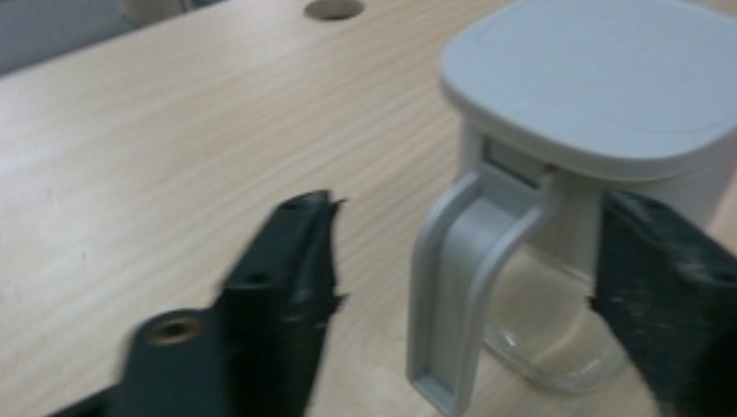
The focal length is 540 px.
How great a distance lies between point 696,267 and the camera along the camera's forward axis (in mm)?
70

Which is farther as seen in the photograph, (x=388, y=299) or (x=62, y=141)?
(x=62, y=141)

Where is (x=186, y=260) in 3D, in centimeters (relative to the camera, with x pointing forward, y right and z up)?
(24.9, -8.0, -2.3)

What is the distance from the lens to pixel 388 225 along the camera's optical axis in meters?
0.256

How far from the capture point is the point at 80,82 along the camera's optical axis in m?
0.376

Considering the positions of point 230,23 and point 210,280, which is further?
point 230,23

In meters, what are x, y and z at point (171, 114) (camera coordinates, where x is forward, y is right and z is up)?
(0.339, -0.119, 0.058)

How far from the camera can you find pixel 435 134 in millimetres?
308

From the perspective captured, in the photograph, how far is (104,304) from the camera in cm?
23.4

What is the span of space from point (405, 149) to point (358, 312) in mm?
112

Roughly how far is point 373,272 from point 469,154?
0.373 ft

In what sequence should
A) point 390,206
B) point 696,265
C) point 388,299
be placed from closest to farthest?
point 696,265, point 388,299, point 390,206

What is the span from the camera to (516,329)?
20.7 cm

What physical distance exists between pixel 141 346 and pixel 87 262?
8.18 inches

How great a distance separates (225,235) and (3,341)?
9.1 cm

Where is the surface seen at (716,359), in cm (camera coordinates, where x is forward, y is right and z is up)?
(6.9, 4.7, -2.1)

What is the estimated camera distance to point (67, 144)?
0.321 metres

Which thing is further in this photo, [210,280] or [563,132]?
[210,280]

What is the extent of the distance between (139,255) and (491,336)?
0.527 feet

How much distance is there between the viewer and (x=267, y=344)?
0.076 meters

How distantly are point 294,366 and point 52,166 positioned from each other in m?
0.281

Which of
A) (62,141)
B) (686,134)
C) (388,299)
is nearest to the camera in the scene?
(686,134)

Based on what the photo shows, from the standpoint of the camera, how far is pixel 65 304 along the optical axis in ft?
0.773
